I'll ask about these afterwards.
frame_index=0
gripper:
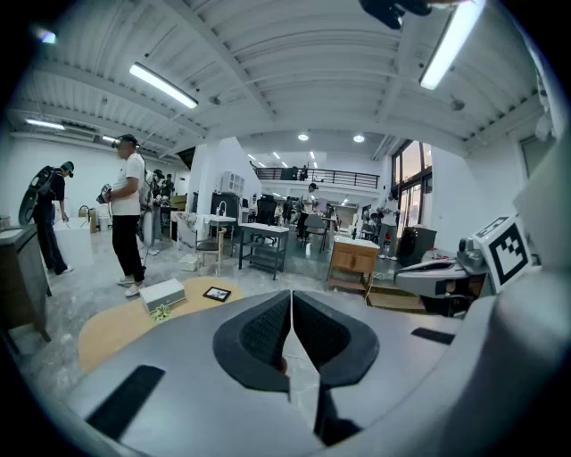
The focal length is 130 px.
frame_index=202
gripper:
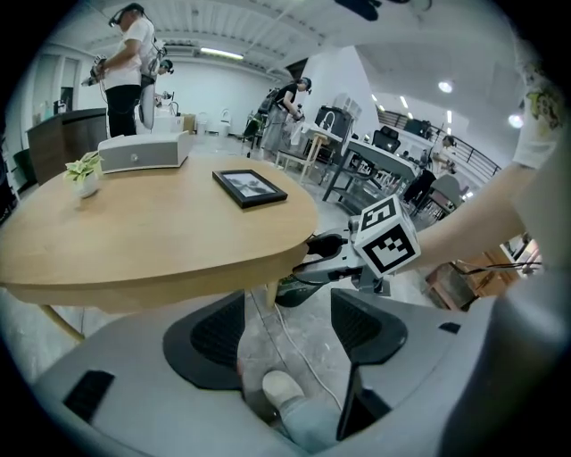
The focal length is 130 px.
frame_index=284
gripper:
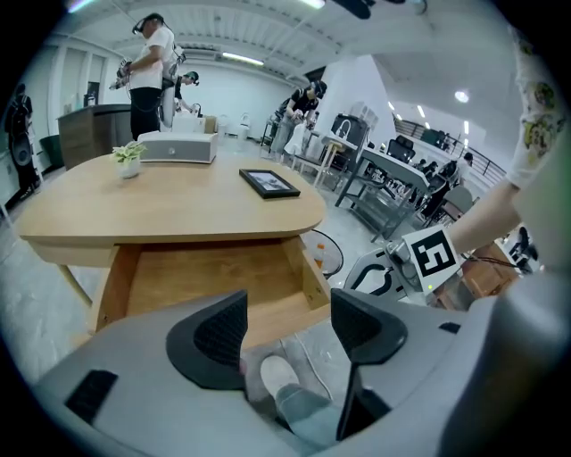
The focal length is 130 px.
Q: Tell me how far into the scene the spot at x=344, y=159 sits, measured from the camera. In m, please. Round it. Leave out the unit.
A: 2.1
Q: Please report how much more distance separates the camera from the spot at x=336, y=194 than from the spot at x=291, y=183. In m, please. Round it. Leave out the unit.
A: 1.7
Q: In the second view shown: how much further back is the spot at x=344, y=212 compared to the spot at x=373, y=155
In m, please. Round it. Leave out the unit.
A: 0.5
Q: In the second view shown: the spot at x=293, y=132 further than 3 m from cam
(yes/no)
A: No.
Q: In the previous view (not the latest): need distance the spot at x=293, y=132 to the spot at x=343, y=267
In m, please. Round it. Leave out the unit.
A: 2.2
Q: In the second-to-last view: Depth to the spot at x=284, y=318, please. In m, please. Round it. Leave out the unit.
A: 0.5
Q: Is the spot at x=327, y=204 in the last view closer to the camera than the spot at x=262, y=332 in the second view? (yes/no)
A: No.
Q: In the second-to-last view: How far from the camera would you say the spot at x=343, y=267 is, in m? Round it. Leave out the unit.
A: 0.2
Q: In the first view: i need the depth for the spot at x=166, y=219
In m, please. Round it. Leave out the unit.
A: 3.1
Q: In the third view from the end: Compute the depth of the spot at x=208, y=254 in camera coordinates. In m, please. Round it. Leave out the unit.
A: 2.5
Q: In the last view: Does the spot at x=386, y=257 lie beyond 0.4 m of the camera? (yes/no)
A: No.
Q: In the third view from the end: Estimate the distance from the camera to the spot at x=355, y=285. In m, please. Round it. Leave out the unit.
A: 1.8
